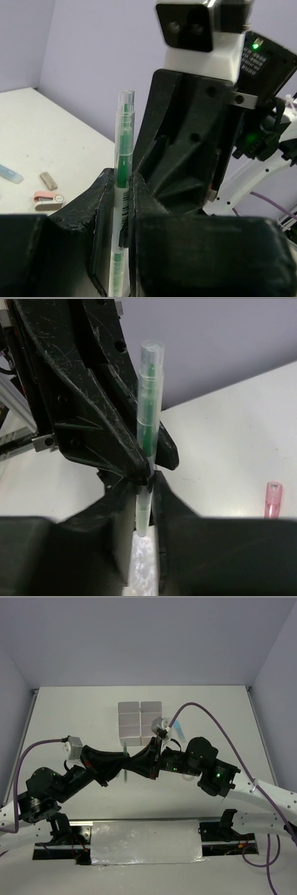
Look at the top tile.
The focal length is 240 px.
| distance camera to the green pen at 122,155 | 12.7 cm |
